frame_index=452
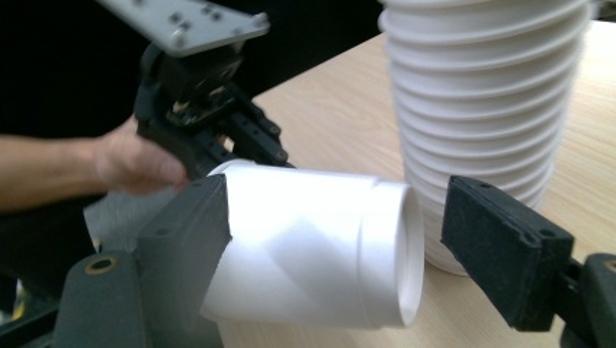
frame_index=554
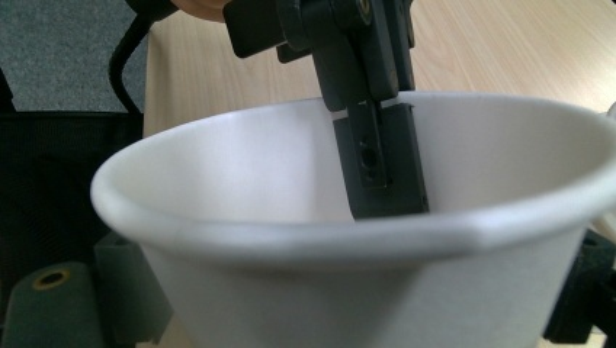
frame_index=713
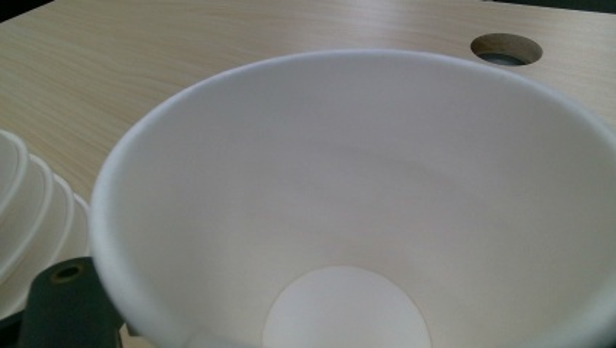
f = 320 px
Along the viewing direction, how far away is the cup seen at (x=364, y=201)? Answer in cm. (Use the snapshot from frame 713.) 11.4 cm
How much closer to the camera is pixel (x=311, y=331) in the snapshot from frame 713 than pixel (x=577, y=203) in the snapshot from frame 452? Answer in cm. 14.8 cm
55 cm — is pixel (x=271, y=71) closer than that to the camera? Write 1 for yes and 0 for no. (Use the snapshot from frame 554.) 1
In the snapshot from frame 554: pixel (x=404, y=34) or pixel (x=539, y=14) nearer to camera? pixel (x=404, y=34)
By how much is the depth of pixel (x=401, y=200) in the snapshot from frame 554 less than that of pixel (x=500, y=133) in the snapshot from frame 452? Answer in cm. 6.3 cm
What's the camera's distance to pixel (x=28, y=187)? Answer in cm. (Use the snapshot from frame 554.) 23.0 cm
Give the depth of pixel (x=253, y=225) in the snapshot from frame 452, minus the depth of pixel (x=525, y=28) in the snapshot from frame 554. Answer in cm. -20.9 cm
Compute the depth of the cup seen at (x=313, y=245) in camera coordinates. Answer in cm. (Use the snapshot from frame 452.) 13.5 cm
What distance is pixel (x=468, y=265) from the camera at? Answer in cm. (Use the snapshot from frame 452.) 8.6 cm
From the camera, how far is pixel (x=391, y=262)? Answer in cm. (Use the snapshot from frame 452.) 12.6 cm
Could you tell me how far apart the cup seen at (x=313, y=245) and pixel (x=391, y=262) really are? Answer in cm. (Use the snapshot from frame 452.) 3.3 cm
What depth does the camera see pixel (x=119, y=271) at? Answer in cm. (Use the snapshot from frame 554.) 6.3 cm
